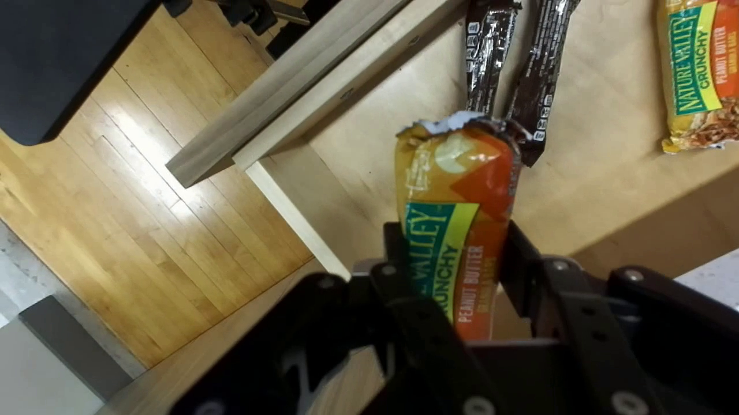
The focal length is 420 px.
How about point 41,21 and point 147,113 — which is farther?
point 147,113

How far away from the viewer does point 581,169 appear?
32.8 cm

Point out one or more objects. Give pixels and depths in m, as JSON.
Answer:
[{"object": "granola bar", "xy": [455, 228], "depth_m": 0.143}]

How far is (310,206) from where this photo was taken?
300 mm

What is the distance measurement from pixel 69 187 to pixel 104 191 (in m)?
0.12

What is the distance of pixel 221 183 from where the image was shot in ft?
3.92

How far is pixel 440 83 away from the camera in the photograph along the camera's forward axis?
326 mm

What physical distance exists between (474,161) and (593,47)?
0.23 metres

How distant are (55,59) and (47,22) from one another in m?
0.02

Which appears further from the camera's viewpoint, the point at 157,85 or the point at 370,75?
the point at 157,85

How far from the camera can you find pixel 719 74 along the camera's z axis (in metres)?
0.27

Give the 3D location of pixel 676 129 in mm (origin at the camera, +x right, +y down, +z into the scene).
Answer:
(207, -50, 288)

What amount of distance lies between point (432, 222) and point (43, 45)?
0.32 m

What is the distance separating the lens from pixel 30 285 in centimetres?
145.3

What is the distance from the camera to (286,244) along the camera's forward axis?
1222 mm

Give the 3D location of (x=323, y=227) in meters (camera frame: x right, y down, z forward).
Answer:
(-0.036, 0.018, 0.297)

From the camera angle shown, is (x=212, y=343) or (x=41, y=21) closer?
(x=41, y=21)

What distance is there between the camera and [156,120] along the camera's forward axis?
116.7 cm
